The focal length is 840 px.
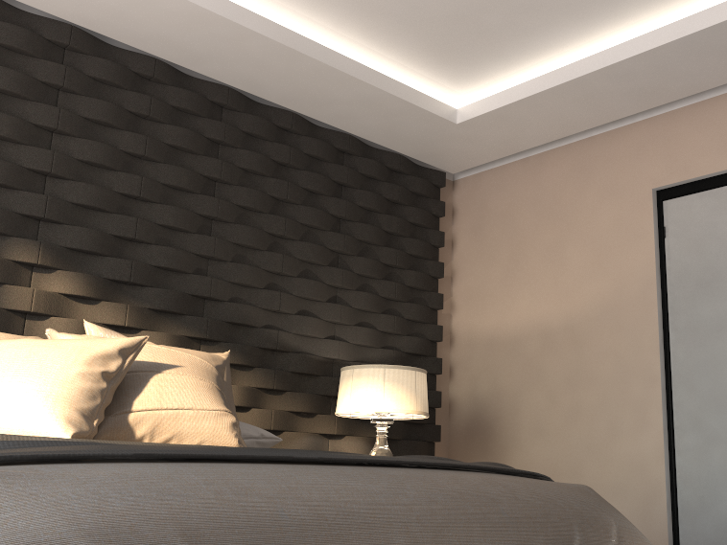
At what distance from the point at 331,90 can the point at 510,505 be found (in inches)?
109

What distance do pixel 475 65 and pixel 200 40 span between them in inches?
54.7

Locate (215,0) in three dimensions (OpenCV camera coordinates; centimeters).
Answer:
(-63, -117, 371)

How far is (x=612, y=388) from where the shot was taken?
14.1 feet

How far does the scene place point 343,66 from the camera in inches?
163

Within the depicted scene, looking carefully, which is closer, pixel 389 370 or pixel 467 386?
pixel 389 370

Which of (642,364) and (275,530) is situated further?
(642,364)

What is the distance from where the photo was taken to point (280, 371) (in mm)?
4300

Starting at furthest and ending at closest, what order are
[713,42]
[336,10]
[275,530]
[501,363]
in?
[501,363]
[336,10]
[713,42]
[275,530]

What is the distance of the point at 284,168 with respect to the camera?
15.0ft

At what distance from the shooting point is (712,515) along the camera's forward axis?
150 inches

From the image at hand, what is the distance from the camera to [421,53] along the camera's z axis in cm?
428

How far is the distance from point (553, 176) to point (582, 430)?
148cm

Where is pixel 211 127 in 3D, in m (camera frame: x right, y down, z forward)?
(-0.75, -0.72, 4.27)

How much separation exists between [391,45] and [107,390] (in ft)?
7.82

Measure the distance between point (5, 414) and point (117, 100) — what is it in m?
1.96

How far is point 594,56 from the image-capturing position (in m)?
3.99

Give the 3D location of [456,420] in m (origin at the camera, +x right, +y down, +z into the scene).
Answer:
(0.56, 0.90, 5.12)

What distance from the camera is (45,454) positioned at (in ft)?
5.29

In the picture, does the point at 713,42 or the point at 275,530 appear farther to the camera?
the point at 713,42

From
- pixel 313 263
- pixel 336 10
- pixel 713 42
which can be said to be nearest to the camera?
pixel 713 42

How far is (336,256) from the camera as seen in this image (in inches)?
185

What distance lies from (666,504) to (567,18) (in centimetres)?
236
